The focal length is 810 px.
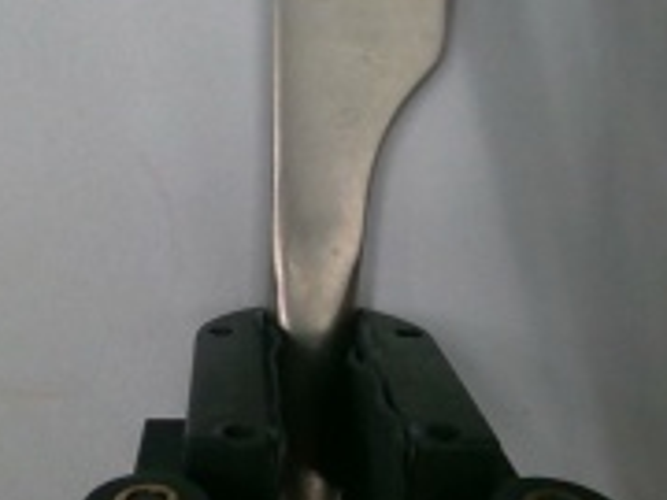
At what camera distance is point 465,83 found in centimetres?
10.2

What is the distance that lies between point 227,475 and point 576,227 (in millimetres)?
59

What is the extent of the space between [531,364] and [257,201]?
0.135 ft

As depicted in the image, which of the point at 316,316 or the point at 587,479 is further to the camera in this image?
the point at 587,479

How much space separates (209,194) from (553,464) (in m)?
0.058

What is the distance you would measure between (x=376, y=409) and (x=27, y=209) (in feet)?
0.166

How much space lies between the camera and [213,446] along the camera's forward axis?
0.222 ft

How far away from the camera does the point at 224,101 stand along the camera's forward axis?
0.098 m

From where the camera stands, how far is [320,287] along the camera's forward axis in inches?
3.62

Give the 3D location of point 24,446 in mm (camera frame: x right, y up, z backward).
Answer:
(-41, -26, -100)

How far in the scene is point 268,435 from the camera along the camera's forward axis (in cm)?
6.9

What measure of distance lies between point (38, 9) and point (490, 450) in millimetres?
71

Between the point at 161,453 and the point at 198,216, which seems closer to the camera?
the point at 161,453

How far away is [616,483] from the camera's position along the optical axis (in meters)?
0.111

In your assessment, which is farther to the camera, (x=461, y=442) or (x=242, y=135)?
(x=242, y=135)

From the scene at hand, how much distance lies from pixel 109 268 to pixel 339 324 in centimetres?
3.1

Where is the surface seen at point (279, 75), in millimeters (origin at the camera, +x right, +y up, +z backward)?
(-7, 21, -99)

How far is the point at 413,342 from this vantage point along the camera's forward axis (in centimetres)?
8.6

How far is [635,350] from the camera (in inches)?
4.29

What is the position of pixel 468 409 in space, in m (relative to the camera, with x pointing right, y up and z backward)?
(0.012, -0.014, -0.074)

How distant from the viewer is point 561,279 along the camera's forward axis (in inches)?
4.19
